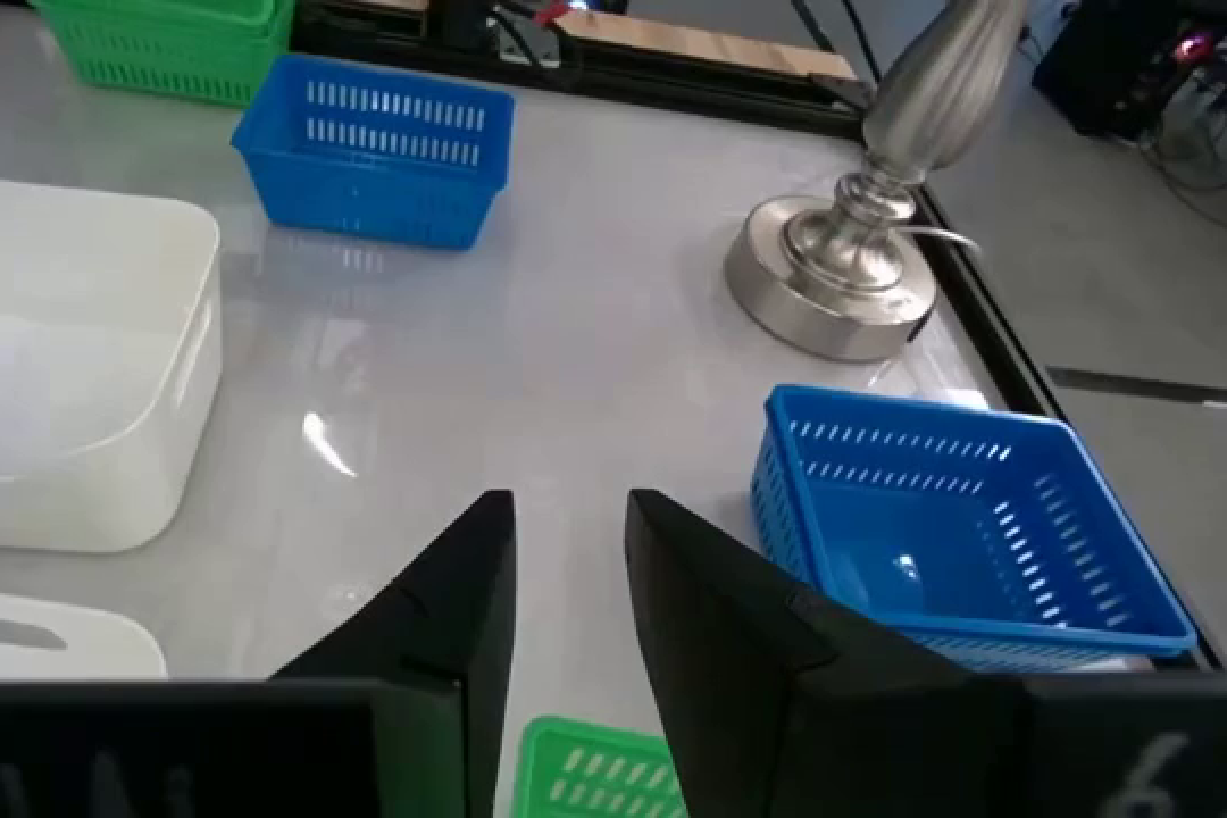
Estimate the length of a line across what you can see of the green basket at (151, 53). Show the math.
True size ≈ 14.6 cm
Edges: (64, 53), (280, 53)
Size in pixels = 280 - 64 = 216 px
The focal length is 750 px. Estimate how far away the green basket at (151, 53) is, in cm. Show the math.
Distance = focal length * true size / size in pixels = 750 * 14.6 / 216 = 50.7 cm
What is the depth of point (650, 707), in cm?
30.1
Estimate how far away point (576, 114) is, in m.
0.607
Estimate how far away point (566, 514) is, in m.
0.353
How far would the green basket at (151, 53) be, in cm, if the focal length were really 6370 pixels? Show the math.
Distance = focal length * true size / size in pixels = 6370 * 14.6 / 216 = 430.6 cm
